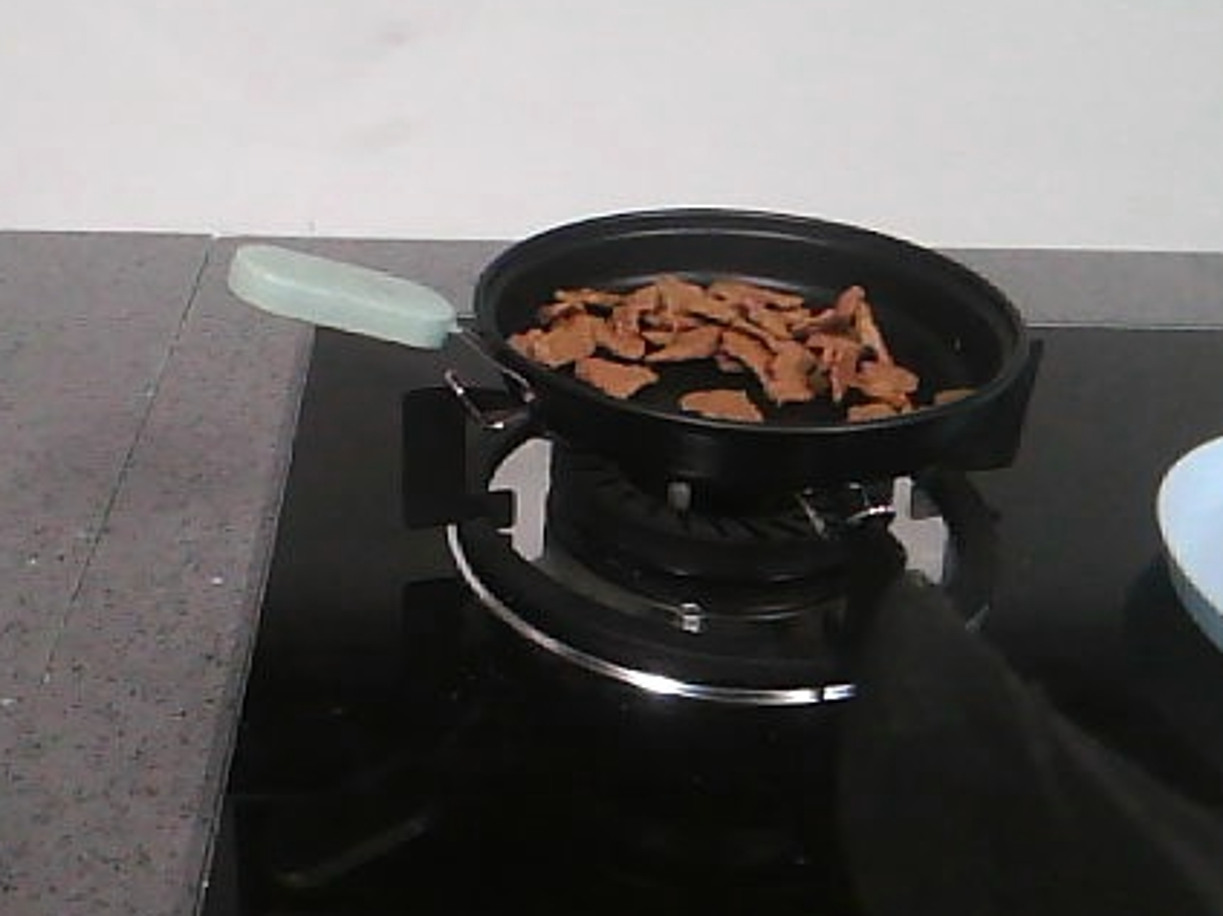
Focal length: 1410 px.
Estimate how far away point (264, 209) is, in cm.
71.2
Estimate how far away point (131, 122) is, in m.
0.69
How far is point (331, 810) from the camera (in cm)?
36.7
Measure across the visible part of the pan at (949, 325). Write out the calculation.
Actual size ≈ 19.4 cm
Edge pixels: (339, 328), (1034, 372)
Apparent size = √((1034 - 339)² + (372 - 328)²) = 696 px
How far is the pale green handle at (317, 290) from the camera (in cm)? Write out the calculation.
Actual size ≈ 6.5 cm
Edge pixels: (229, 269), (457, 324)
Apparent size = √((457 - 229)² + (324 - 269)²) = 235 px
Distance from the camera = focal length × actual size / apparent size = 1410 × 6.5 / 235 = 39.0 cm
